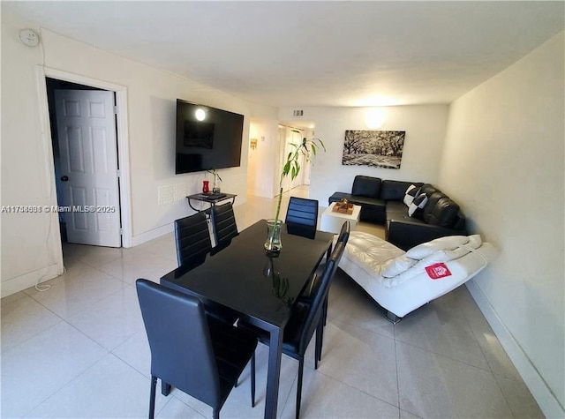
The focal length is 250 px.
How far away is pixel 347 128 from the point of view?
6.15m

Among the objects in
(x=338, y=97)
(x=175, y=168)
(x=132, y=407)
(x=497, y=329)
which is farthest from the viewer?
(x=338, y=97)

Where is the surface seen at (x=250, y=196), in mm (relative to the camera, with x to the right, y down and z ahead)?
(-938, -385, 7398)

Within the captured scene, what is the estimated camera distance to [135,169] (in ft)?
11.5

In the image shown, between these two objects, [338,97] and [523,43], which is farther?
[338,97]

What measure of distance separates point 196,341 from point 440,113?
6.18 m

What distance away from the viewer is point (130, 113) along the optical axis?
10.8 ft

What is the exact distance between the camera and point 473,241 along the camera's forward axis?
7.68 ft

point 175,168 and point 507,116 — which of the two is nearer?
point 507,116

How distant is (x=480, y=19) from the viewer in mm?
1890

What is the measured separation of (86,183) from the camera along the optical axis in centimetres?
337

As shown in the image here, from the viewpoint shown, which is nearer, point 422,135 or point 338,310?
point 338,310

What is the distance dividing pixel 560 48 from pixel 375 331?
8.71 feet

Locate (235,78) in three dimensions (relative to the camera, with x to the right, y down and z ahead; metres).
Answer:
(-0.72, -2.00, 3.90)

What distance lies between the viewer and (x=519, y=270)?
207 cm

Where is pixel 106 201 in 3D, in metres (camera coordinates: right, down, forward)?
(-2.35, -0.11, 3.39)

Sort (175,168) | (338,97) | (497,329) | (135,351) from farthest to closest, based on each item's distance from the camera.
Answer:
(338,97)
(175,168)
(497,329)
(135,351)

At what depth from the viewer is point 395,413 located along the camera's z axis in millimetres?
1508

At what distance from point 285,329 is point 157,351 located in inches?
27.6

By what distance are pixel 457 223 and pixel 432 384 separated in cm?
227

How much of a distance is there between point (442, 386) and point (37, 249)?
3730 millimetres

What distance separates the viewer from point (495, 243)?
2521 millimetres

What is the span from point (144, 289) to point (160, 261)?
96.4 inches
